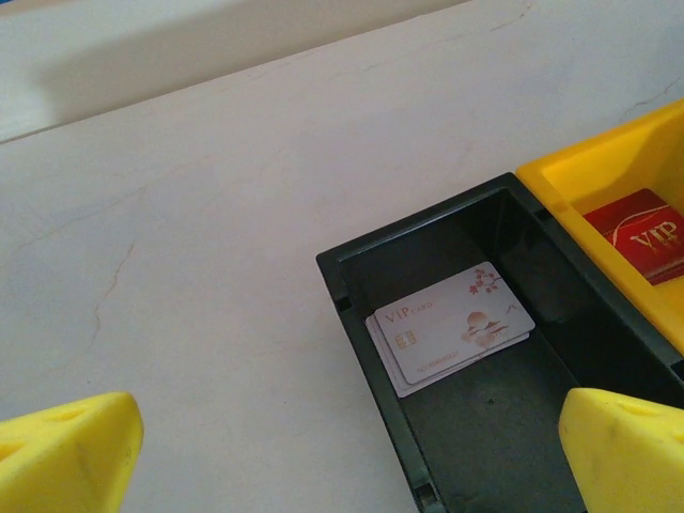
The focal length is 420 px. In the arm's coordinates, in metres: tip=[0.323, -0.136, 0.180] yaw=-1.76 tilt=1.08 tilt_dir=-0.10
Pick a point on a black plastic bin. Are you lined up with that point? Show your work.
Black plastic bin: at (476, 440)
Going straight down, the gripper lands at: (401, 497)
Offset right in the image ≈ 0.044 m
Offset up in the image ≈ 0.026 m
Image right, in the arm's axes = (cos(yaw), sin(yaw)) = (cos(-1.76), sin(-1.76)) = (-0.188, -0.982)
Image up, in the arm's axes = (-sin(yaw), cos(yaw)) = (0.982, -0.188)
Move = offset right × image right + offset up × image up = 0.044 × (-0.188, -0.982) + 0.026 × (0.982, -0.188) = (0.017, -0.048) m
Goal = tip + move = (0.323, -0.136) + (0.017, -0.048) = (0.340, -0.184) m
Distance to move = √(0.017² + (-0.048)²) = 0.051 m
Lined up (within 0.02 m)? 0.051 ≥ 0.02, so no
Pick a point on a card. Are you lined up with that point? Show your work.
Card: at (440, 328)
Going straight down, the gripper lands at: (401, 497)
Offset right in the image ≈ 0.034 m
Offset up in the image ≈ 0.090 m
Image right, in the arm's axes = (cos(yaw), sin(yaw)) = (cos(-1.76), sin(-1.76)) = (-0.188, -0.982)
Image up, in the arm's axes = (-sin(yaw), cos(yaw)) = (0.982, -0.188)
Move = offset right × image right + offset up × image up = 0.034 × (-0.188, -0.982) + 0.090 × (0.982, -0.188) = (0.082, -0.050) m
Goal = tip + move = (0.323, -0.136) + (0.082, -0.050) = (0.405, -0.186) m
Distance to move = √(0.082² + (-0.050)²) = 0.096 m
Lined up (within 0.02 m)? 0.096 ≥ 0.02, so no
